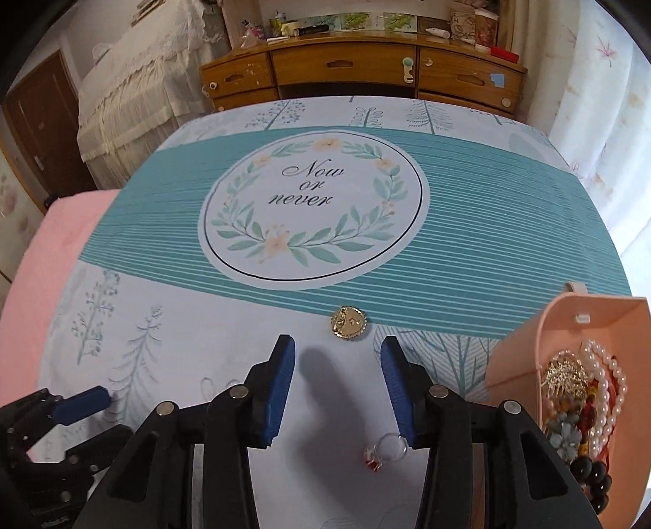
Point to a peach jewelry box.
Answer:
(574, 333)

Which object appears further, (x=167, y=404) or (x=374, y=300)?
(x=374, y=300)

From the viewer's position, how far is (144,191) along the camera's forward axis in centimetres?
27.5

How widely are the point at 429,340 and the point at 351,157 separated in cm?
18.1

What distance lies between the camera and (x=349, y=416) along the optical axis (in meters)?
0.111

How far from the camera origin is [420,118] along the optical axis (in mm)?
272

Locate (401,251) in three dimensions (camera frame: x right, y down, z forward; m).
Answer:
(0.050, -0.009, 0.162)

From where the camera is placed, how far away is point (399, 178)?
0.669 feet

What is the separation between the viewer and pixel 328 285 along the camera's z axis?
0.508ft

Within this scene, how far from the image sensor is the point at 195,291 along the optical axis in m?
0.167

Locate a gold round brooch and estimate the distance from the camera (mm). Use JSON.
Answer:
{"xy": [348, 323], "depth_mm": 136}

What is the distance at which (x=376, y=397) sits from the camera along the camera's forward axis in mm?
114

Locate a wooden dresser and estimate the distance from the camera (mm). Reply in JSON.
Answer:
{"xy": [346, 71], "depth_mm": 662}

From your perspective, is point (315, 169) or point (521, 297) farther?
point (315, 169)

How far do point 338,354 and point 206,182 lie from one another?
22.7 cm

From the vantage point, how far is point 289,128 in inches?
11.33

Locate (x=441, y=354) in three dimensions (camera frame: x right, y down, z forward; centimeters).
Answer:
(6.3, 4.8, 12.1)

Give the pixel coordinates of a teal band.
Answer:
(470, 254)

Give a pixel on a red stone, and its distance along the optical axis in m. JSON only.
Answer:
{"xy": [386, 450], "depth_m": 0.098}

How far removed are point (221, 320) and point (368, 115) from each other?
293 mm

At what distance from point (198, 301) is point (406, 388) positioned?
0.146 meters

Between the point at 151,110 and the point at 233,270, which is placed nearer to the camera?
the point at 233,270
